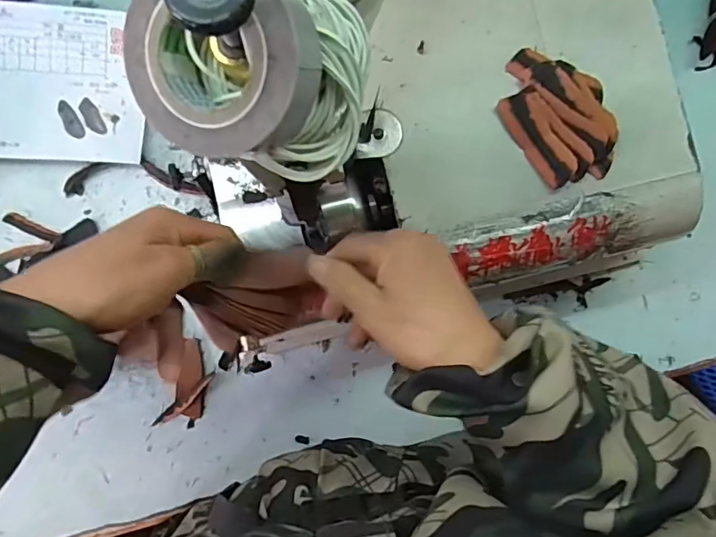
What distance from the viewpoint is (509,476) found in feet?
0.895

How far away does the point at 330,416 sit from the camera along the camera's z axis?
49.9 cm

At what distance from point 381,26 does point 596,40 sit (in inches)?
6.22

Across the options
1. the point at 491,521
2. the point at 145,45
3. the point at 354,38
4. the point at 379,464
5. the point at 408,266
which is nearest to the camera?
the point at 145,45

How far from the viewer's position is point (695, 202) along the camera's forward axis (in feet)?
1.177

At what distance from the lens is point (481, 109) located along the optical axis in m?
0.362

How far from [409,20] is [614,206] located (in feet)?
0.648

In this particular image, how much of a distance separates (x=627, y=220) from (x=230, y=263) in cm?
27.6

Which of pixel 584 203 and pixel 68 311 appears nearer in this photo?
pixel 68 311

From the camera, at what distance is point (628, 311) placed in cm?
49.2

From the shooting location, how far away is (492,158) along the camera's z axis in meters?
0.360

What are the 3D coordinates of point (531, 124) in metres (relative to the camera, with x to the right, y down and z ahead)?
(0.122, -0.101, 0.354)

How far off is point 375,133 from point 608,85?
17.4cm

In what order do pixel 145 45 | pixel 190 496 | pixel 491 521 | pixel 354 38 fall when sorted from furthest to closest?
pixel 190 496 → pixel 491 521 → pixel 354 38 → pixel 145 45

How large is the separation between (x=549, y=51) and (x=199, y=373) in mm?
408

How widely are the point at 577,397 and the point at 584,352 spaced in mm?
55

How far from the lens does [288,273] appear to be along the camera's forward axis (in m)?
0.339

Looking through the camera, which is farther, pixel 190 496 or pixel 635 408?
pixel 190 496

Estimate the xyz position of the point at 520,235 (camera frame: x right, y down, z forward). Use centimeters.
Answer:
(11.6, -2.3, 35.8)

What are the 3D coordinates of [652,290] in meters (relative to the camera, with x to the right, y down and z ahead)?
(0.293, 0.021, 0.492)

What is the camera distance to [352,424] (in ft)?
1.624

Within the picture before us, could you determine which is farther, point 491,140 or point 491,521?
point 491,140

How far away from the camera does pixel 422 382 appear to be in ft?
0.895
